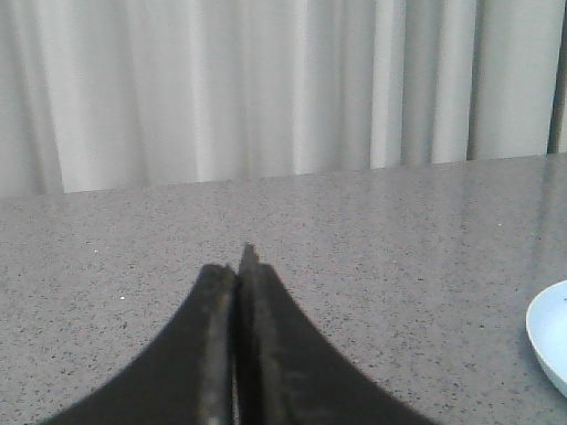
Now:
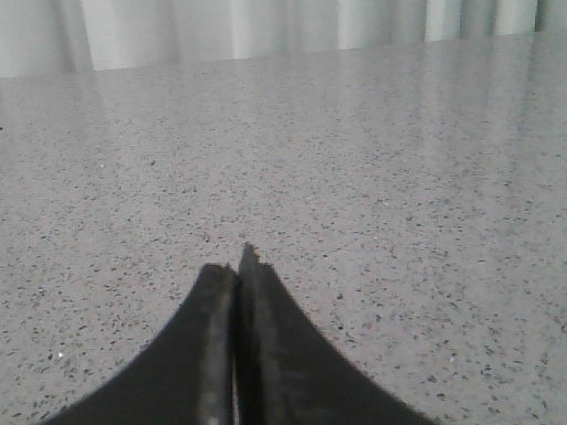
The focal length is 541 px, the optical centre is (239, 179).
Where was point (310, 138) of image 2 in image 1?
hidden
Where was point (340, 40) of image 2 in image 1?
[295, 167]
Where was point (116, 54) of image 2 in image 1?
[87, 179]
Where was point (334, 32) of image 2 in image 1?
[290, 160]
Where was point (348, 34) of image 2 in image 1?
[303, 163]
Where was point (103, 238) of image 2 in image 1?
hidden
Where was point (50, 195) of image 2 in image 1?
[27, 368]
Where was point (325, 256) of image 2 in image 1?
out of view
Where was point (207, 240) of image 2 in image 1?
out of view
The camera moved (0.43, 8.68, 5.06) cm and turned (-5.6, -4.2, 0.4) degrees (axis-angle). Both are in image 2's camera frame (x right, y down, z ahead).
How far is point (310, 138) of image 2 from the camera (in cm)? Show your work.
Same point in image 1: hidden, so can't triangulate
Depth by eye ≈ 42.0 cm
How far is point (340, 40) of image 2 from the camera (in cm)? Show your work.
Same point in image 1: (295, 167)
Lens distortion: small
Without the rotation = (295, 167) rotated by (5.6, 4.2, -0.4) degrees = (336, 113)
Disparity in y = 113 - 40 = 73 px
Pixels from centre = 113 - 179 = -66 px
Depth = (focal length · move down - pixels from centre · move ahead) / disparity = (541 · 8.68 - (-66) · 5.06) / 73 = (4695.88 - (-333.96)) / 73 = 5029.84 / 73 = 68.9 cm
